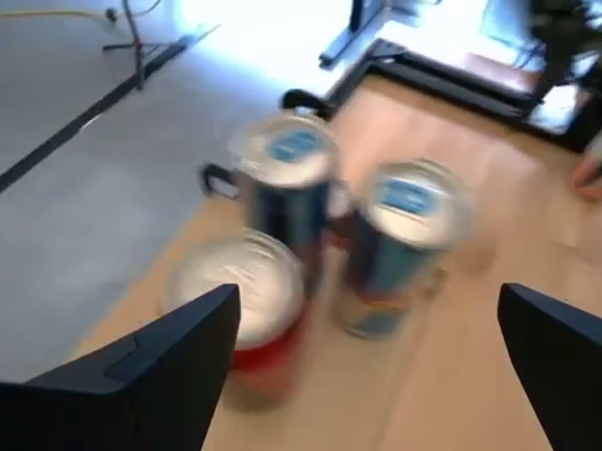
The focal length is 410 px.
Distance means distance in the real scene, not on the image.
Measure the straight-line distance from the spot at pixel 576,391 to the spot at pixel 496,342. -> 16.1 inches
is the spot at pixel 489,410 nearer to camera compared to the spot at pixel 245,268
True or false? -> false
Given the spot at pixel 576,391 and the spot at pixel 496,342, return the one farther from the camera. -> the spot at pixel 496,342
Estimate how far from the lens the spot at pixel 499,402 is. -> 15.7 inches
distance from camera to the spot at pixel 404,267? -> 7.4 inches
